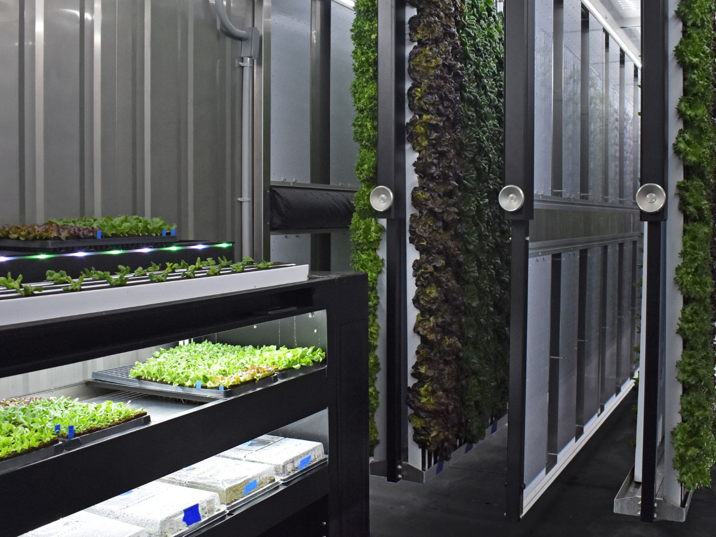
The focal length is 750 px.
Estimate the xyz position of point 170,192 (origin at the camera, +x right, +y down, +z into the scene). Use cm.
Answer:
(-118, -48, 479)

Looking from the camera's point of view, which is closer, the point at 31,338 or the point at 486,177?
the point at 31,338

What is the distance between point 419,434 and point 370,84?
1.99m

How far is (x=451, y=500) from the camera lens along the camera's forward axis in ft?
13.6

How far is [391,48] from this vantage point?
13.4ft

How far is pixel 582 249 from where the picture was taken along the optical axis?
4.81m

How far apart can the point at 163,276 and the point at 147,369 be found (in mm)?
427

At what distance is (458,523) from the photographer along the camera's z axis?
383 centimetres

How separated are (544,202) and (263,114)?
243cm

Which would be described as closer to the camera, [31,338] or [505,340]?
[31,338]

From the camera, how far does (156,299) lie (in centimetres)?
244

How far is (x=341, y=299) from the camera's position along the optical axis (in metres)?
3.25

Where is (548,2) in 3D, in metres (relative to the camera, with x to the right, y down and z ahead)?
(1.09, -1.53, 4.26)

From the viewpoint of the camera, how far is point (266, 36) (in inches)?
215

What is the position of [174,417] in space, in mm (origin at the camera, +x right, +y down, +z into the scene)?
(-583, 476, 2408)

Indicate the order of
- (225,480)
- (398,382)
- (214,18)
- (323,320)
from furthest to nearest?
(214,18)
(398,382)
(323,320)
(225,480)

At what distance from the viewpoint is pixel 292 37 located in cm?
581

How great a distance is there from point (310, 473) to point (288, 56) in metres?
3.68

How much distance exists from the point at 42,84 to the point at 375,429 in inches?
100

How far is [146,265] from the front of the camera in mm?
3556

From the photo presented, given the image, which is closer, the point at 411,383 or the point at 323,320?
the point at 323,320

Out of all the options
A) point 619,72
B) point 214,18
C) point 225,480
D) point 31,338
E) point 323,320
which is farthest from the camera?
point 619,72

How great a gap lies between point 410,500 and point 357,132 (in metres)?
2.09
